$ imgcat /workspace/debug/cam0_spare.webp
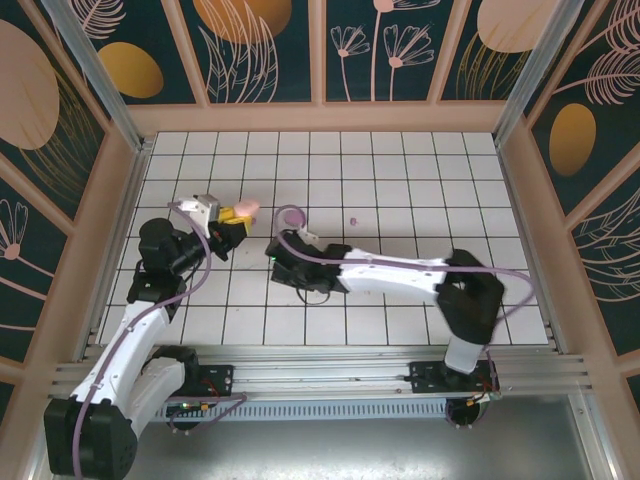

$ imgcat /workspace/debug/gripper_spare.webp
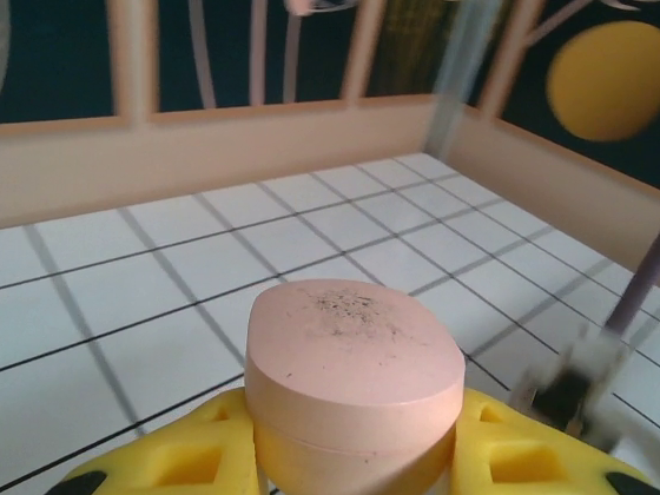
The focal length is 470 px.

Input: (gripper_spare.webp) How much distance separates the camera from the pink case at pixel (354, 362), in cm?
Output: approximately 7cm
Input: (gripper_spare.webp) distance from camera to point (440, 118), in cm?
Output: approximately 93cm
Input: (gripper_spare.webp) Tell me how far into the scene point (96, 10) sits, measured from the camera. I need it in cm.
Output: approximately 46cm
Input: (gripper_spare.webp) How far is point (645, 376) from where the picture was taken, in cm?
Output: approximately 50cm
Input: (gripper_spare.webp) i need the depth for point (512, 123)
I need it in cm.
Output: approximately 85cm
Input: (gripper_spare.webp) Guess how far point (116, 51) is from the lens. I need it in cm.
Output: approximately 49cm
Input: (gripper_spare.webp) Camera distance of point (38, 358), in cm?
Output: approximately 38cm
